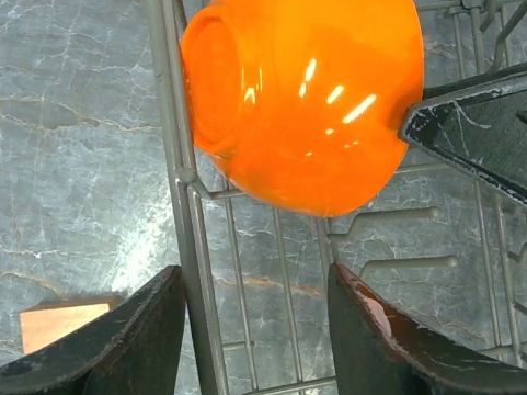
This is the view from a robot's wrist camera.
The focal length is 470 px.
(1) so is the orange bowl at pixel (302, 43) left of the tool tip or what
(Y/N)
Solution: N.
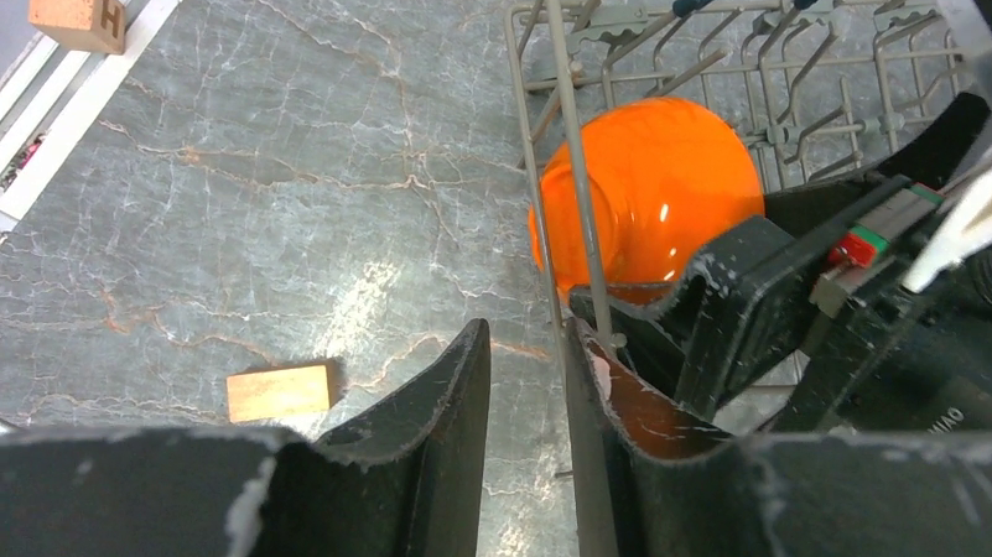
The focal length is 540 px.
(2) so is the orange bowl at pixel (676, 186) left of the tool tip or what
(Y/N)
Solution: N.
